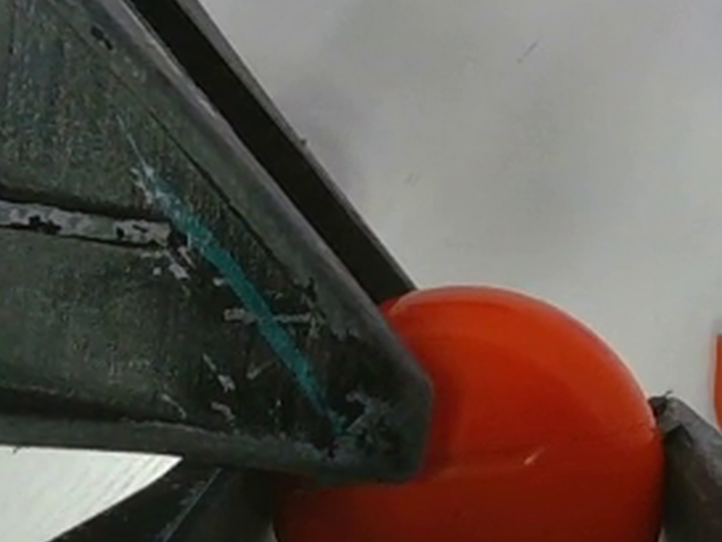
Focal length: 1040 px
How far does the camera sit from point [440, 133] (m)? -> 0.267 m
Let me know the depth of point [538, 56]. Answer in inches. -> 10.3 in
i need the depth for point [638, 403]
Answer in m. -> 0.121 m
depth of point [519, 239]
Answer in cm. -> 25.9 cm
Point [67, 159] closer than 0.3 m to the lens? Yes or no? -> yes
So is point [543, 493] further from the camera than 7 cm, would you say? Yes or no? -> yes
